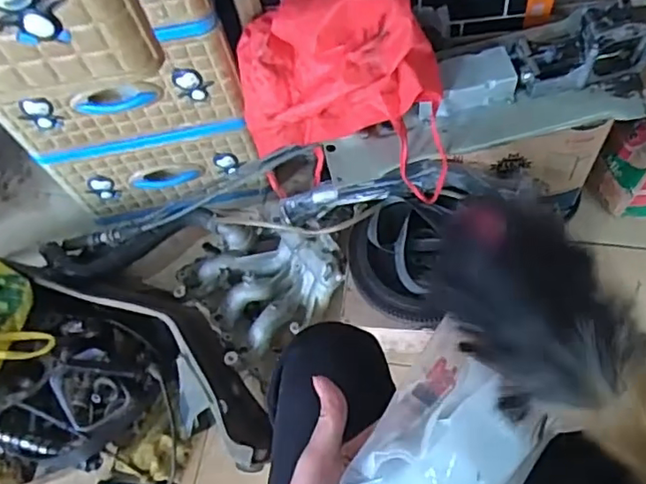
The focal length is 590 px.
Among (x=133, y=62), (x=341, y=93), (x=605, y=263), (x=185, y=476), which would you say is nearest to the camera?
(x=133, y=62)

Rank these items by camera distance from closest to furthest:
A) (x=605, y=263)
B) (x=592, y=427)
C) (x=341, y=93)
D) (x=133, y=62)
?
(x=592, y=427)
(x=133, y=62)
(x=341, y=93)
(x=605, y=263)

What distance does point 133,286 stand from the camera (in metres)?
1.138

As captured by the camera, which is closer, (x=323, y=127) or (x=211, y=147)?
(x=323, y=127)

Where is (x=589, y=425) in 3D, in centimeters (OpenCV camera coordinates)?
(16.7, 11.5, 34.3)

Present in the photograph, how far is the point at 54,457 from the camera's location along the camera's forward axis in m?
0.989

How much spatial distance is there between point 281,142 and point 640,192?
661mm

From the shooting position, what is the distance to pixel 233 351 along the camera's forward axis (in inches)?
40.69

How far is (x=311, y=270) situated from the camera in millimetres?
1052

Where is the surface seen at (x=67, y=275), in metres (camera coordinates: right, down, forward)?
(-0.450, 0.064, 1.127)

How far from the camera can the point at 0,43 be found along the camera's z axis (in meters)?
0.532

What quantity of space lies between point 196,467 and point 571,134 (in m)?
0.863

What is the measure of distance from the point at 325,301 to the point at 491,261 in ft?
2.273

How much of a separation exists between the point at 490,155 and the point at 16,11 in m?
0.728

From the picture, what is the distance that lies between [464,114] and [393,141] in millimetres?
121

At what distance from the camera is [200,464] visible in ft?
3.390

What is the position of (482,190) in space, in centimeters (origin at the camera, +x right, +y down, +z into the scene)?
(28.0, -8.9, 100.4)

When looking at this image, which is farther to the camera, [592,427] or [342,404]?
[342,404]

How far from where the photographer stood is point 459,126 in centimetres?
91.2

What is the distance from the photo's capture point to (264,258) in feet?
3.642

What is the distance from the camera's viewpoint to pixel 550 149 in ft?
3.276

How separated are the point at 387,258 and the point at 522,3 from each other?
484 mm

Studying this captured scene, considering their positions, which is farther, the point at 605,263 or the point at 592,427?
the point at 605,263
